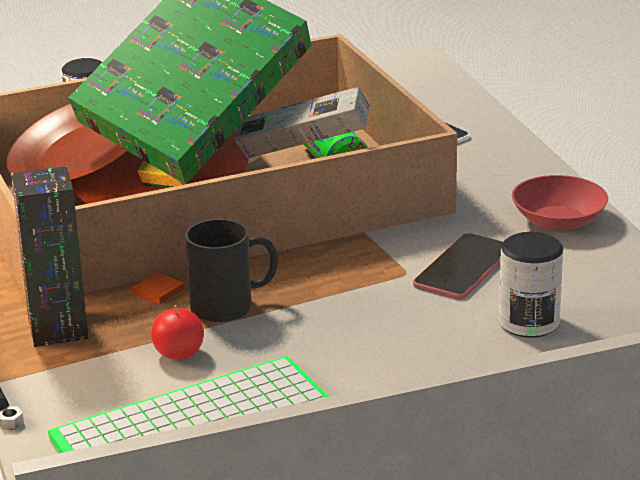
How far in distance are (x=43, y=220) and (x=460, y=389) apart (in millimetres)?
557

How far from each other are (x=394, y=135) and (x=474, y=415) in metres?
0.790

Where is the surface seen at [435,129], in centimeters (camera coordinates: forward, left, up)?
(235.9, -15.8, 15.1)

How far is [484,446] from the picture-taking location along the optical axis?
1.809 meters

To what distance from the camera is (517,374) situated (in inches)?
70.06

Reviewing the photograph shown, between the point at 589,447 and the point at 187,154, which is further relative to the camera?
the point at 187,154

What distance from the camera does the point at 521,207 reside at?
2.303m

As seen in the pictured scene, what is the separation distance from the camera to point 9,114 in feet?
8.135

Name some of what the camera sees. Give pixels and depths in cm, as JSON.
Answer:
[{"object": "box", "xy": [189, 79], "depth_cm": 231.2}]

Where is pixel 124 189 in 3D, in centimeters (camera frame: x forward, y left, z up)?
(236.3, 26.8, 6.9)

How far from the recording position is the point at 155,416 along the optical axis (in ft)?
6.304

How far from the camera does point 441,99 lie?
2.713 meters

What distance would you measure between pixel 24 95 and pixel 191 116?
32.5cm

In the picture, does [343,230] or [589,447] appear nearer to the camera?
[589,447]

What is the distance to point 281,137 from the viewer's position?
2332 millimetres

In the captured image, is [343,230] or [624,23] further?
[624,23]

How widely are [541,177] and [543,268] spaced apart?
370 millimetres

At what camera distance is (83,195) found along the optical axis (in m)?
2.333
